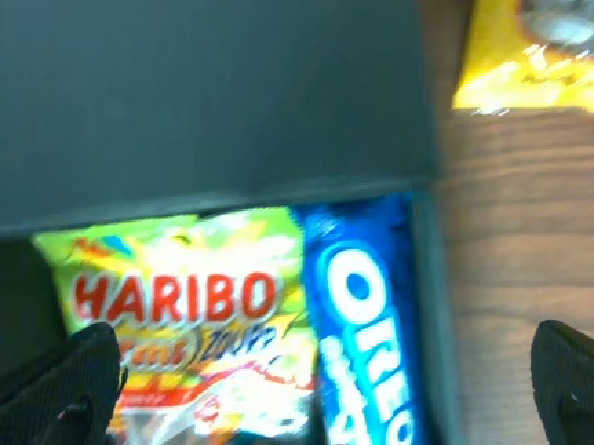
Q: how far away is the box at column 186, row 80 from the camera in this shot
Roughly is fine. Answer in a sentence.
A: Seen from the camera, the box lies at a depth of 159 mm.
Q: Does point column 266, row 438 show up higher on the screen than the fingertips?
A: No.
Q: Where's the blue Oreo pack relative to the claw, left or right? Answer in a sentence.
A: With the gripper as reference, the blue Oreo pack sits to the right.
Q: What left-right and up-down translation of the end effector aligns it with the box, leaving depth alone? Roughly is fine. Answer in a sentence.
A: The end effector points straight at the box after shifting 48 mm left and 42 mm up.
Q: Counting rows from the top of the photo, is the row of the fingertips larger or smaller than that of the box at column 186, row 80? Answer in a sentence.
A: The row number is larger for the fingertips.
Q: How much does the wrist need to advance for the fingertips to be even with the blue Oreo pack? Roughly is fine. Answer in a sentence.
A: The blue Oreo pack lies ahead of the gripper tips, along the gripper axis, by 85 mm.
